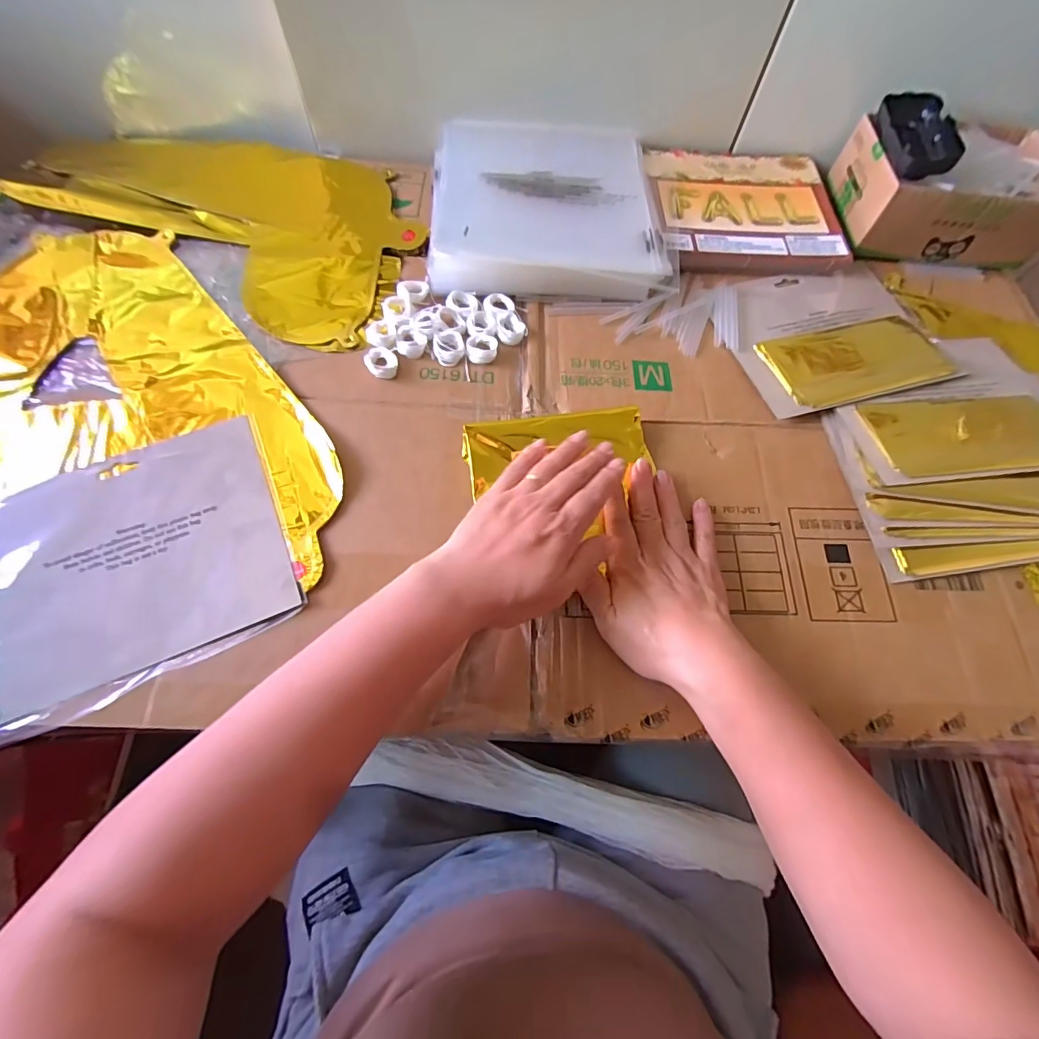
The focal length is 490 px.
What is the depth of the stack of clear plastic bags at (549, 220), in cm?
48.6
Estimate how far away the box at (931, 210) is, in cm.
50.3
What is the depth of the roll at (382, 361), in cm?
41.5
